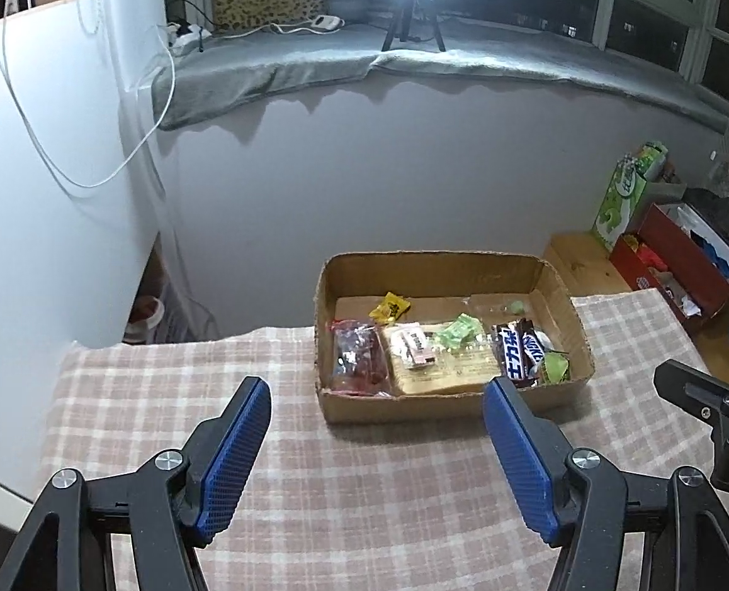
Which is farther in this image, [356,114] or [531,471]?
[356,114]

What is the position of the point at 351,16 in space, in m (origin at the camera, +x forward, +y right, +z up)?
(0.951, -0.046, 0.842)

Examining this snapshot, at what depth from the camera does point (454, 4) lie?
1.095m

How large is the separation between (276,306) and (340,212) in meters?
0.324

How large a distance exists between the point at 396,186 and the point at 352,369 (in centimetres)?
55.6

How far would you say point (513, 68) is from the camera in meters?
0.613

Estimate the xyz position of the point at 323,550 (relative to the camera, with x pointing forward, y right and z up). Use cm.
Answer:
(26.5, -3.4, -20.7)

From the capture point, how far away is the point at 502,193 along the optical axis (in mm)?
837

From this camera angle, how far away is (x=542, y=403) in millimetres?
335

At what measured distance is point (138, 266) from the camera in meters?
0.654

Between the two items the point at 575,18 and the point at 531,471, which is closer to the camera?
the point at 531,471

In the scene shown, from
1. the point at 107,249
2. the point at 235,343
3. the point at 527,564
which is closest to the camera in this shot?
the point at 527,564

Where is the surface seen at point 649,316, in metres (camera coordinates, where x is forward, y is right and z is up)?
(0.432, 0.393, -0.033)

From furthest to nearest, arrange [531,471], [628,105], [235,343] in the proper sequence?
[628,105]
[235,343]
[531,471]

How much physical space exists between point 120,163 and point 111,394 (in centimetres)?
43.2

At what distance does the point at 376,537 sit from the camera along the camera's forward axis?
0.897 ft

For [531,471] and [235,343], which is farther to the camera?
[235,343]

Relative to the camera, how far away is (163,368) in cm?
37.8

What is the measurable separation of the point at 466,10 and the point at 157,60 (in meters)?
1.109

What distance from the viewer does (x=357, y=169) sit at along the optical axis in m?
0.744

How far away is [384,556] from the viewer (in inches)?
10.32

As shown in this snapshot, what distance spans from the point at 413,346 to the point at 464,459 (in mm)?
116

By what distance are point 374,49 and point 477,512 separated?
731 millimetres
